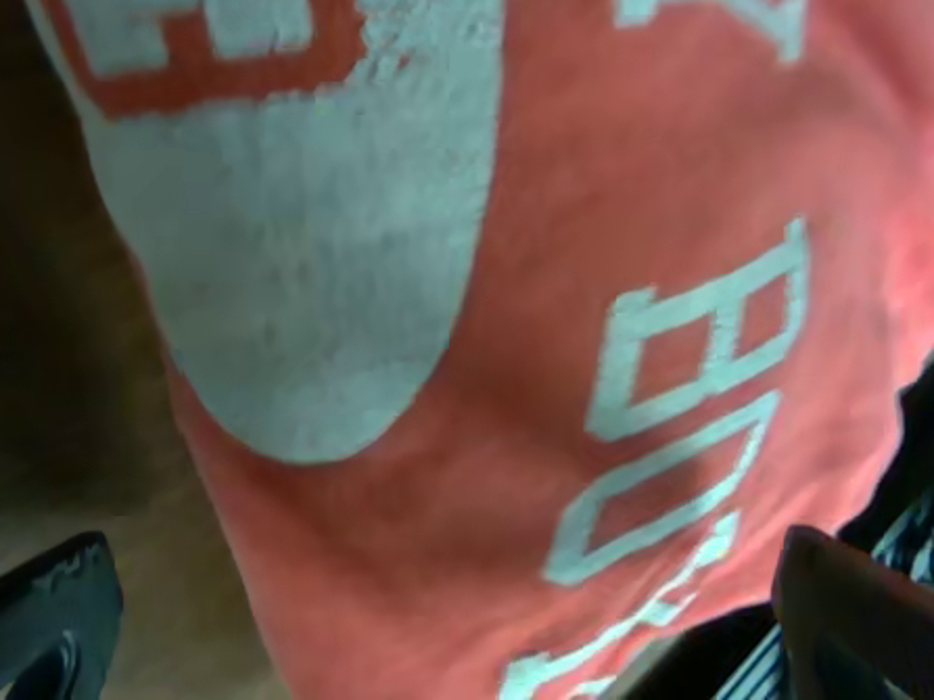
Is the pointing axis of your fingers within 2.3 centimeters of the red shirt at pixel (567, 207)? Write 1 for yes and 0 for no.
0
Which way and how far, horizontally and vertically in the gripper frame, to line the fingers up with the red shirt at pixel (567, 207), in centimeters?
1.4 centimeters right / 5.0 centimeters up
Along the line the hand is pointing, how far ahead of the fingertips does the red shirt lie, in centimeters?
0.6 centimeters
